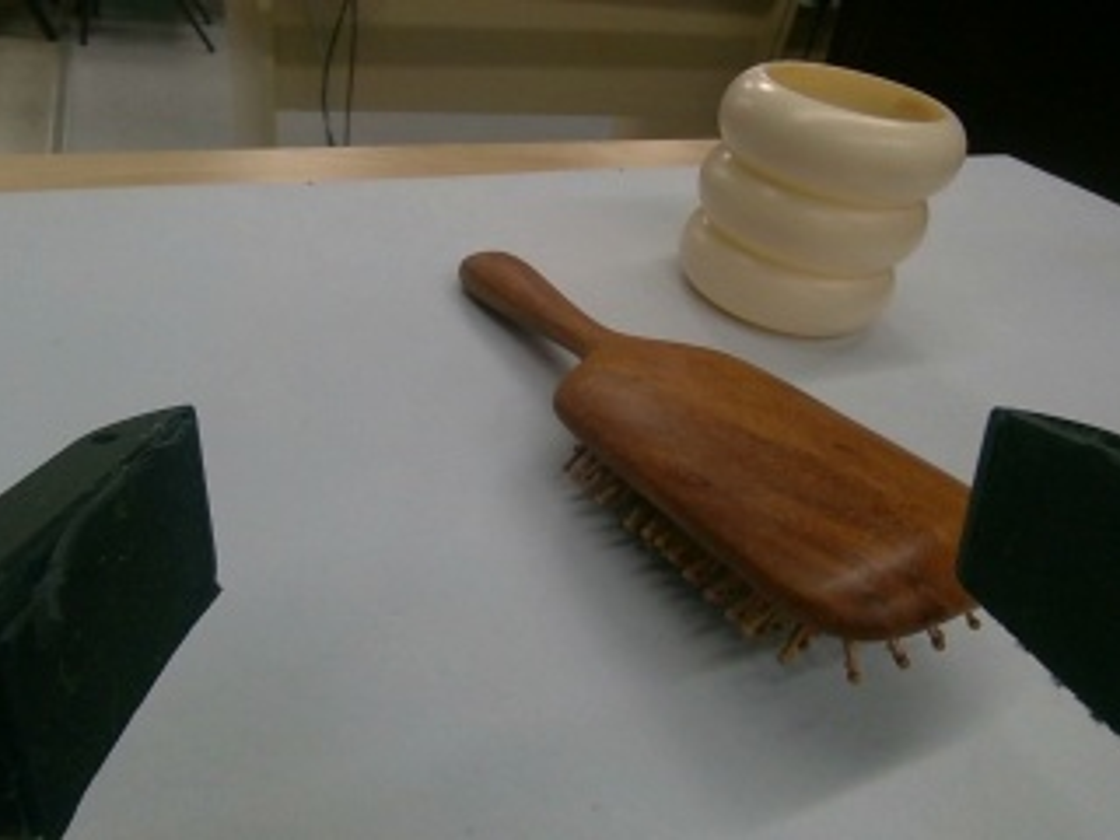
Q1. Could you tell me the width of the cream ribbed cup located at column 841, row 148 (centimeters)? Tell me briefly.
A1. 9.7 centimetres or so.

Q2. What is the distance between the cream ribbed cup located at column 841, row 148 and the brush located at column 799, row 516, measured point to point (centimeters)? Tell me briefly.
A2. Roughly 18.4 centimetres in a straight line.

